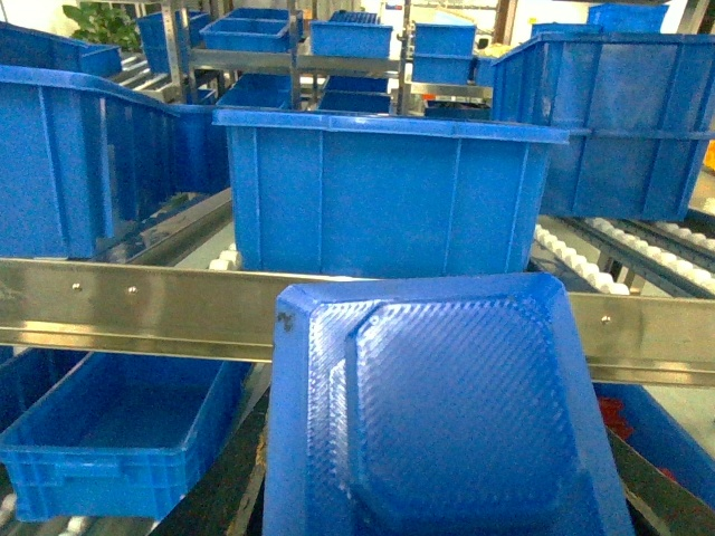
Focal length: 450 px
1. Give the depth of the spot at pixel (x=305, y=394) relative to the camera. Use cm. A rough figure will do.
6 centimetres from the camera.
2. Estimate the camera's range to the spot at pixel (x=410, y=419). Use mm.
About 63 millimetres from the camera.
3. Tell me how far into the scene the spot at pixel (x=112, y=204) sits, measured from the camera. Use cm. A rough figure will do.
It's about 46 centimetres away.
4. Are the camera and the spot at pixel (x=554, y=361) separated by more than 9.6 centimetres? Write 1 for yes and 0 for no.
0
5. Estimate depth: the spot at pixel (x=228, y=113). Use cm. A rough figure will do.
Estimated at 41 centimetres.
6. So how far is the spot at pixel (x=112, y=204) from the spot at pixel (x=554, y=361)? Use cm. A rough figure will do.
Approximately 50 centimetres.
